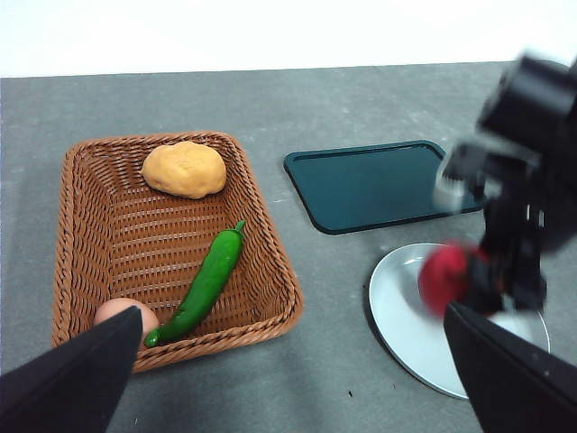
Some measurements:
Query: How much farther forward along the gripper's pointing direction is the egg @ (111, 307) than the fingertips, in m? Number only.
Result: 0.193
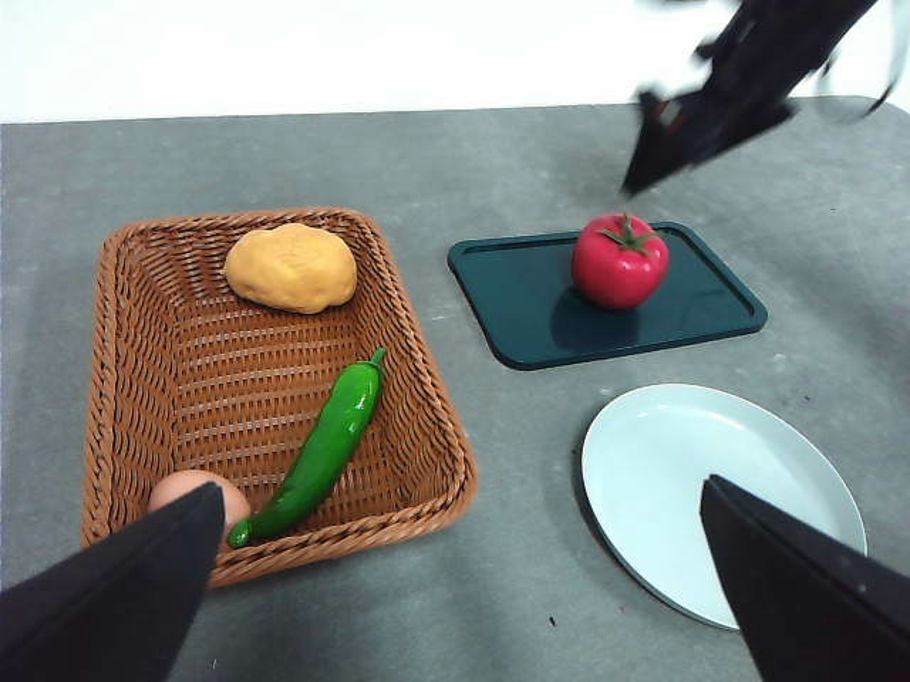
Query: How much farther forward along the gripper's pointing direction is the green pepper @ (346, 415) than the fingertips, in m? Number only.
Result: 0.256
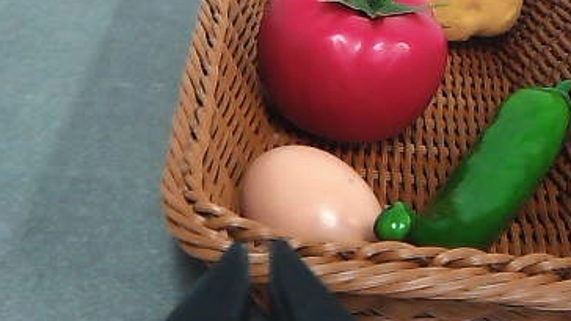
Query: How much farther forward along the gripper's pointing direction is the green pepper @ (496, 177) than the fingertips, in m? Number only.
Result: 0.137
